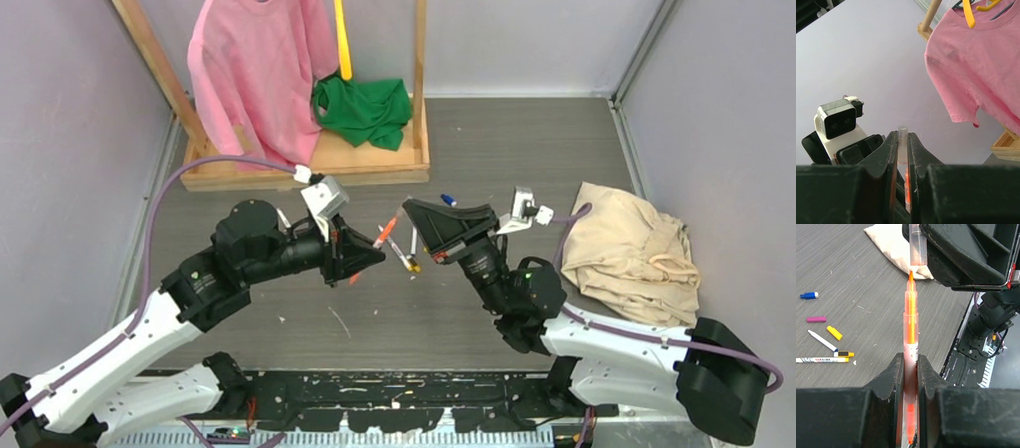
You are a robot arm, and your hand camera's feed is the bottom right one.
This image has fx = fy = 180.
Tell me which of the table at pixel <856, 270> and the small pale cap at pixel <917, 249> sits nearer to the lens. The small pale cap.
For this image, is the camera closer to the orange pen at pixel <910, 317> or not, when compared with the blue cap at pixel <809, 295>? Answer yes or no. Yes.
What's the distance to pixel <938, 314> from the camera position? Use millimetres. 550 millimetres.
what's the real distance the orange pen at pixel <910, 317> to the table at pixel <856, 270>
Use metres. 0.486 metres.
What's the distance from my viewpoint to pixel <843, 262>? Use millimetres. 540 millimetres.
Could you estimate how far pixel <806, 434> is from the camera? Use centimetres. 3.0 centimetres.
